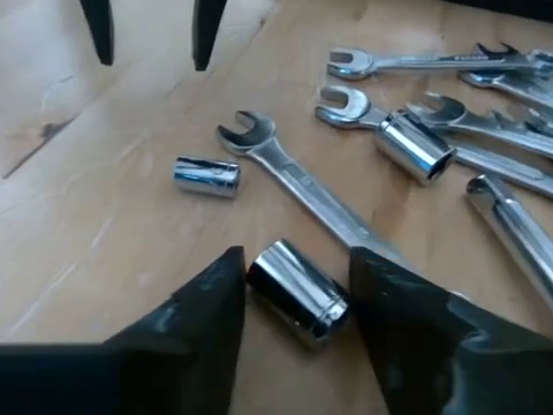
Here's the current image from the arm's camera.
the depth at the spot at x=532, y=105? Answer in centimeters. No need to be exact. ~15 centimeters.
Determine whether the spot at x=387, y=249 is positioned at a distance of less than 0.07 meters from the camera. No.
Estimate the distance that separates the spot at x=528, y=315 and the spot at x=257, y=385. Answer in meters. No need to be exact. ~0.07 meters.
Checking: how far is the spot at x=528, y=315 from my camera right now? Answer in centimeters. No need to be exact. ~10 centimeters.
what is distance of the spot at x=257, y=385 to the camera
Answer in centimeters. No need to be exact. ~8 centimeters.
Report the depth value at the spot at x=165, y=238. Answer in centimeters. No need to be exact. ~10 centimeters.
